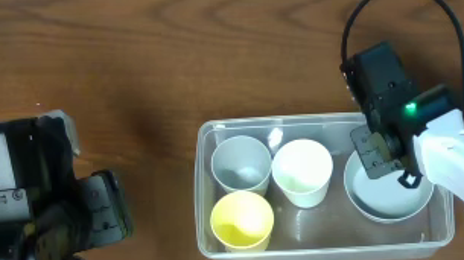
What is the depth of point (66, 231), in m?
0.573
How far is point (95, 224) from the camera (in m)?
0.636
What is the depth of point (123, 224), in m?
0.657
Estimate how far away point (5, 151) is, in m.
0.501
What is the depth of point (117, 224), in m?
0.636
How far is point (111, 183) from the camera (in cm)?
65.6
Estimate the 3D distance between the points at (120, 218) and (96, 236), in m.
0.030
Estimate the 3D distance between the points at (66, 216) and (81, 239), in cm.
3.8
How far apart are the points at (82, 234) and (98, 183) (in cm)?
4.9
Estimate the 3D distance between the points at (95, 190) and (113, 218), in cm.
3.0
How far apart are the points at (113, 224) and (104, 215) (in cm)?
1.2
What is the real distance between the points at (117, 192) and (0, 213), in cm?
15.0
